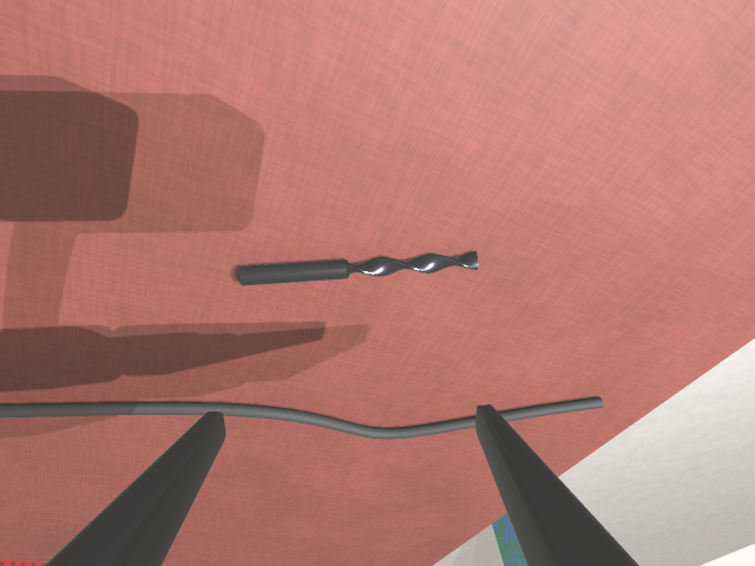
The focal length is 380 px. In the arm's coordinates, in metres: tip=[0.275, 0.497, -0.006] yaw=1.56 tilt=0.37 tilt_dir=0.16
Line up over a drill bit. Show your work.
Drill bit: at (347, 268)
Spot straight below the gripper: (345, 277)
Offset right in the picture ≈ 0.001 m
Offset up in the picture ≈ 0.009 m
Picture right, in the arm's axes = (cos(yaw), sin(yaw)) = (cos(1.56), sin(1.56)) = (0.011, 1.000)
Picture up, in the arm's axes = (-sin(yaw), cos(yaw)) = (-1.000, 0.011)
Move = offset right × picture right + offset up × picture up = 0.001 × (0.011, 1.000) + 0.009 × (-1.000, 0.011) = (-0.009, 0.001) m
Goal = tip + move = (0.275, 0.497) + (-0.009, 0.001) = (0.266, 0.498) m
Distance to move = √((-0.009)² + 0.001²) = 0.009 m
Lined up before moving (within 0.02 m)? 0.009 < 0.02, so yes
